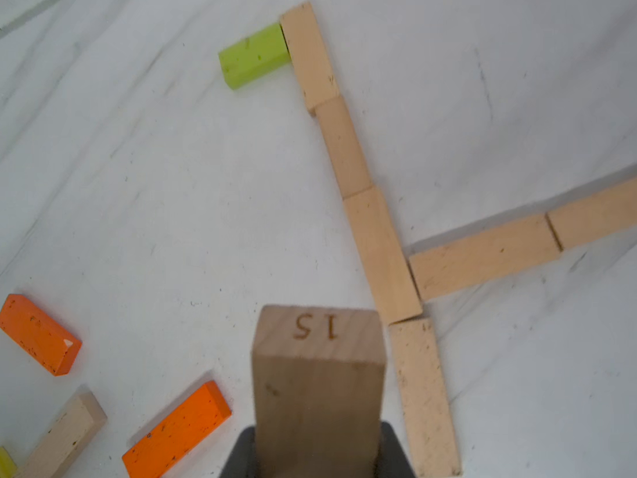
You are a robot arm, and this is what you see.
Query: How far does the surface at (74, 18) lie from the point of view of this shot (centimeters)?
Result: 41cm
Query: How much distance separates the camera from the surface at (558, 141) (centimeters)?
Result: 27cm
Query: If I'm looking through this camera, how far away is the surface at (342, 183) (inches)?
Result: 11in
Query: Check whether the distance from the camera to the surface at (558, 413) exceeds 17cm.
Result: yes
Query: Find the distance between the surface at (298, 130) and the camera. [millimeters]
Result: 320mm
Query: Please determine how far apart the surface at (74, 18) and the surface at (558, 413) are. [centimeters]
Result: 55cm
